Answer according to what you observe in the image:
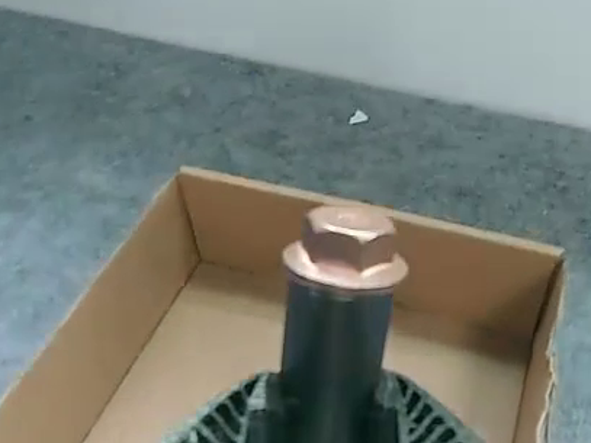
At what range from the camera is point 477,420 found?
23.2cm

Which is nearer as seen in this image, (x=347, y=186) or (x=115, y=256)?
(x=115, y=256)

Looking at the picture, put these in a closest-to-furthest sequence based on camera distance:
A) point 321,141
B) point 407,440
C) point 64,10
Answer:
point 407,440
point 321,141
point 64,10

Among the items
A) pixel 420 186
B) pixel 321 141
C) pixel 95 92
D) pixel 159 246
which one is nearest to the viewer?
pixel 159 246

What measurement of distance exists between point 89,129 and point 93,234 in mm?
81

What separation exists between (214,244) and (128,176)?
84 millimetres

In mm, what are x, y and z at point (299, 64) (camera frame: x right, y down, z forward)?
(3, -94, 400)

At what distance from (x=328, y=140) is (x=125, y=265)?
0.483 feet

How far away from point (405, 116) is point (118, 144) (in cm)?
15.6

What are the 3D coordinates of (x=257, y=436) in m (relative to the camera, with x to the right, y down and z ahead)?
(-0.006, 0.035, 0.107)

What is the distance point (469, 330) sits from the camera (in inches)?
10.19

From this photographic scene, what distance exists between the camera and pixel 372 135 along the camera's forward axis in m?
0.35

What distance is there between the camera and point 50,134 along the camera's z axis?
1.228 ft

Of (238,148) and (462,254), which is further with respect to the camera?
(238,148)

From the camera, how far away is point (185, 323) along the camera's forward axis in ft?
0.90

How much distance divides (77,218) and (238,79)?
0.13 m

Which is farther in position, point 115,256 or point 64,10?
point 64,10

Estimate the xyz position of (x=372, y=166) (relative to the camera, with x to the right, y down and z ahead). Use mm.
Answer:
(40, -28, 336)

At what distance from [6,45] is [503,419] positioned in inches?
14.84

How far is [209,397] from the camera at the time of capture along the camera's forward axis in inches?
9.82

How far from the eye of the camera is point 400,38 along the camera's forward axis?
35.8cm

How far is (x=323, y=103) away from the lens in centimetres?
37.7

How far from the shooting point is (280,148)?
0.35 metres
